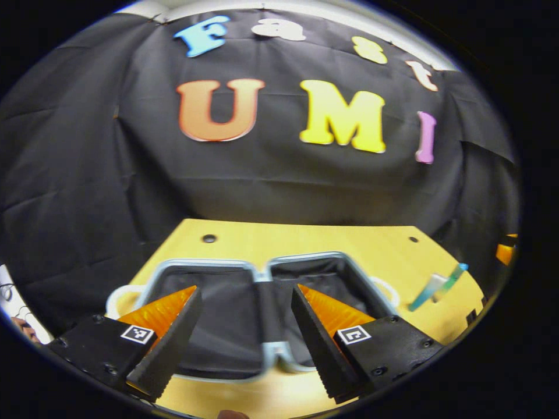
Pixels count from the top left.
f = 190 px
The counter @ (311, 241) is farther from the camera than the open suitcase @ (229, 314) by 33 centimetres.
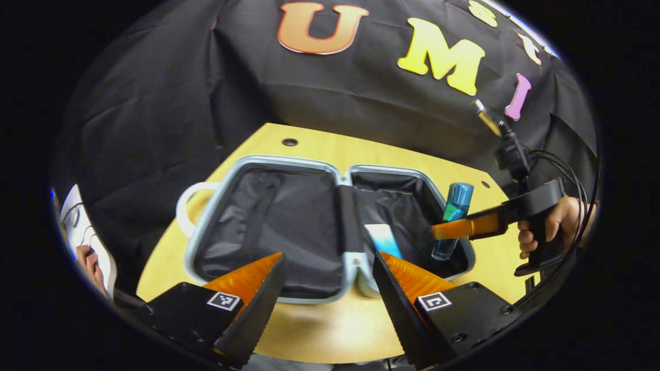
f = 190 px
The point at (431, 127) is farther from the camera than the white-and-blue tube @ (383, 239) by 28 centimetres.
